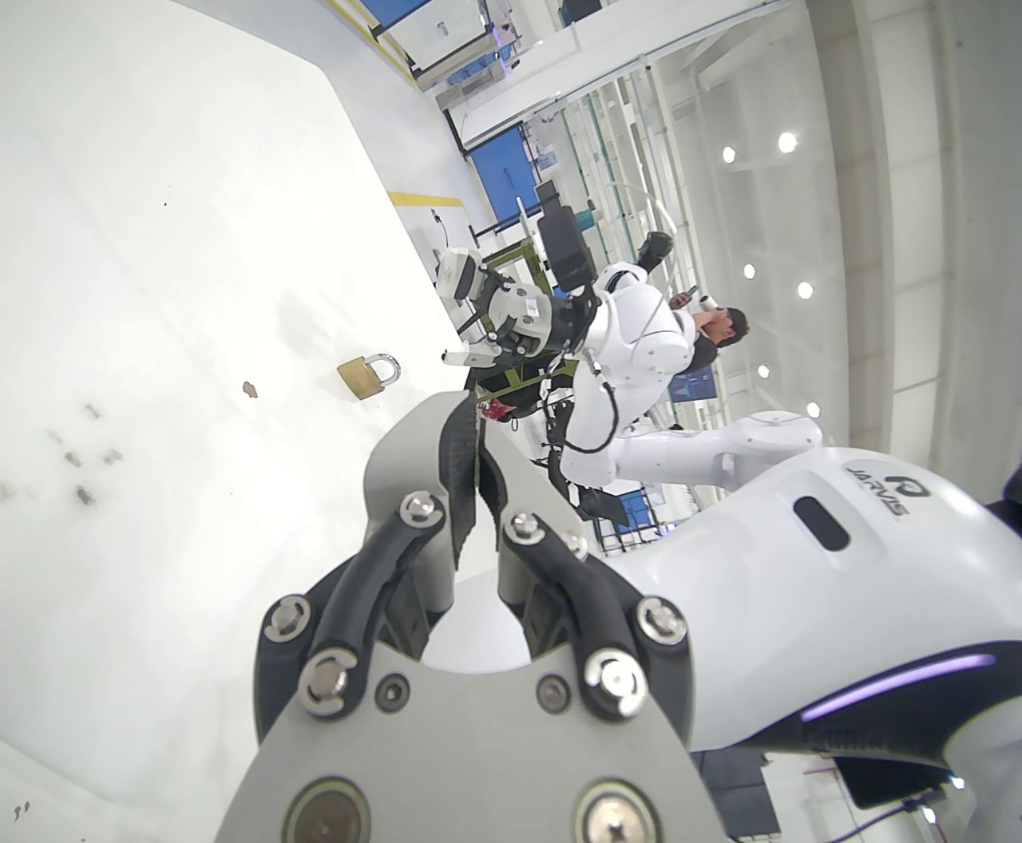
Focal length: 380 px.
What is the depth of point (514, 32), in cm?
415.6
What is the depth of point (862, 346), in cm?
397.3
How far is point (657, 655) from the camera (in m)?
0.067
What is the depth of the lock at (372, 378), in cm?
39.9
